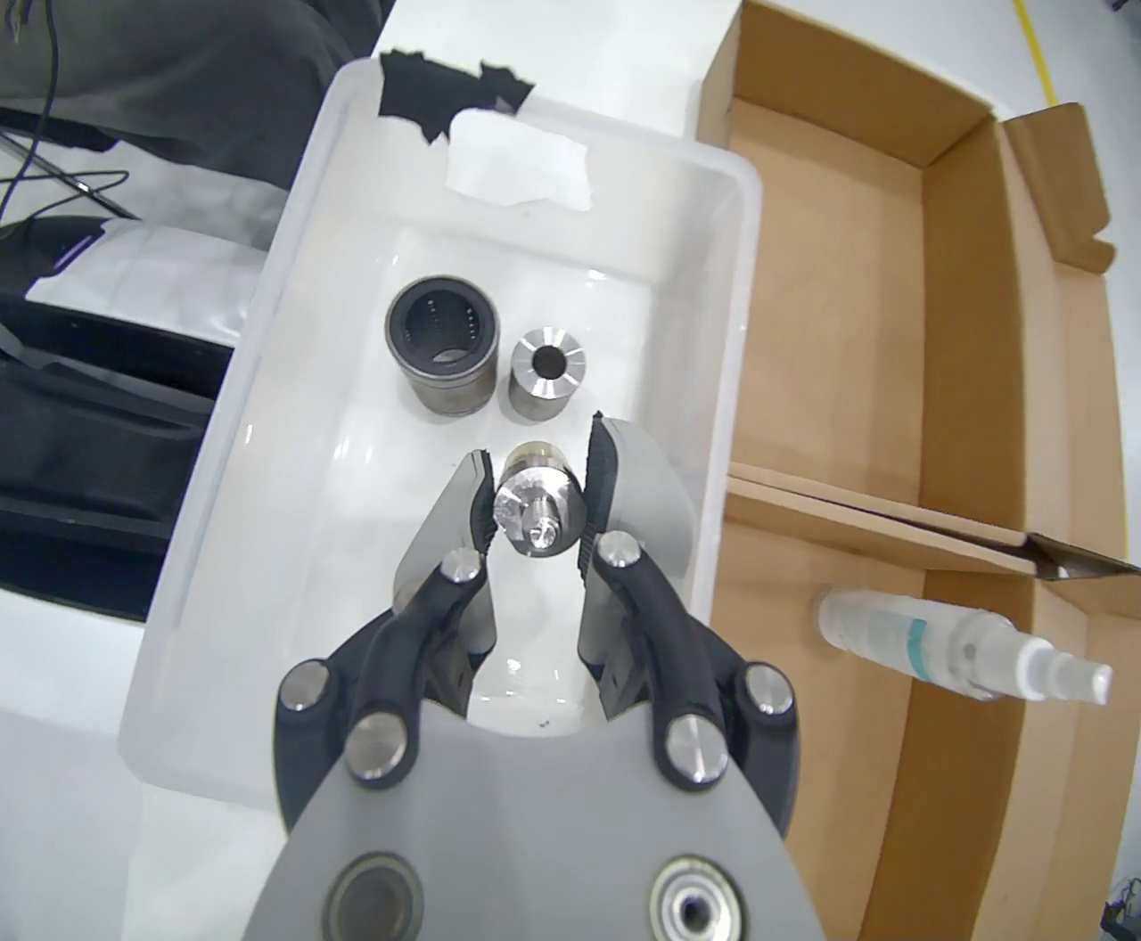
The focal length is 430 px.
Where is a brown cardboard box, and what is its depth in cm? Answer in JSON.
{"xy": [929, 432], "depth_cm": 29.1}
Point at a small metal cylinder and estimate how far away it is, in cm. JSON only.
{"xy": [548, 361], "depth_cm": 22.2}
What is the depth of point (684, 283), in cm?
24.9
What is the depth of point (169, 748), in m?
0.138
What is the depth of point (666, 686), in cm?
6.5
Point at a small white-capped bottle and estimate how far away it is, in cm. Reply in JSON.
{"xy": [972, 651], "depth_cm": 17.1}
